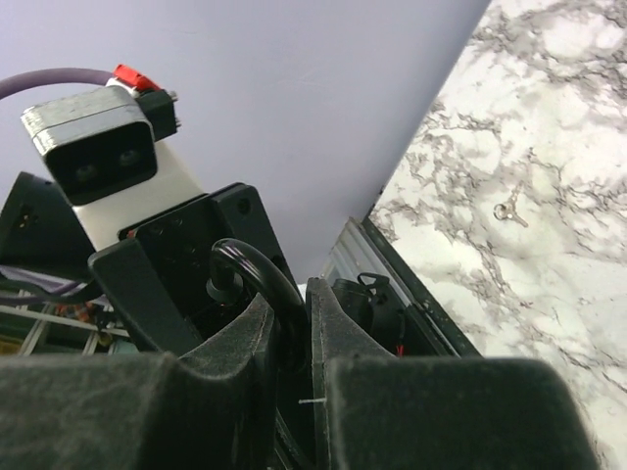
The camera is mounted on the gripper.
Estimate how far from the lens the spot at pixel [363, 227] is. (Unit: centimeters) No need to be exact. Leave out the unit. 75
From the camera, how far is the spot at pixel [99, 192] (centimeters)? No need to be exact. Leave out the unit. 17
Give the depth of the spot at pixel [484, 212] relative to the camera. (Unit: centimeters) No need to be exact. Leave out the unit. 48
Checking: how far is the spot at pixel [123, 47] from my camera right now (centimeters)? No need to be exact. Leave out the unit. 56
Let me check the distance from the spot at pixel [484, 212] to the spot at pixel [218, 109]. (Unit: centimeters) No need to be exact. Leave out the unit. 44
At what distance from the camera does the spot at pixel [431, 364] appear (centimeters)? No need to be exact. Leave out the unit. 3
